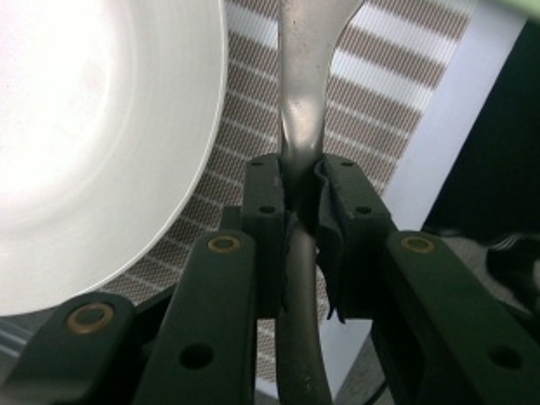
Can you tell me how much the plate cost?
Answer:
No, I can't tell its price from what I see.
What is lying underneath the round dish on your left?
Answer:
A striped woven placemat.
Please compare the silver metal utensil at (304,98) and the point at (349,367) and say which is nearer to the camera.
Answer:
The silver metal utensil at (304,98)
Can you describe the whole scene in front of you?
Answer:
My dark gripper fingers are closed around a metal utensil. To the left is a white plate on a brown and white striped mat with a pale border. The area off to the right of the mat is dark, and a bit of light green shows at the top right corner.
